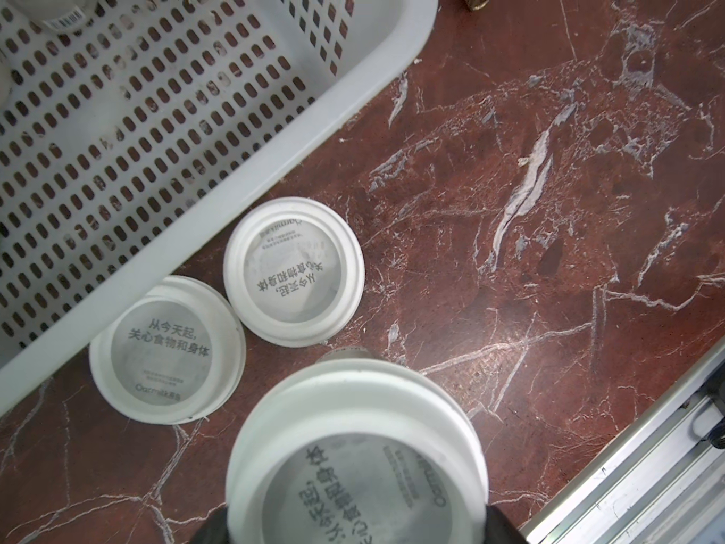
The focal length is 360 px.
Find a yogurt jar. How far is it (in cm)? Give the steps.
Pixel: (359, 497)
Edge pixels: (225, 498), (488, 498)
Apparent size = 488 - 225 = 263 px
Actual size ≈ 6.3 cm
Distance from the camera = focal length * actual size / apparent size = 360 * 6.3 / 263 = 8.6 cm
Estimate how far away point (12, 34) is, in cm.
22.9
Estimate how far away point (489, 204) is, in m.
0.261
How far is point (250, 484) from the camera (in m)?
0.083
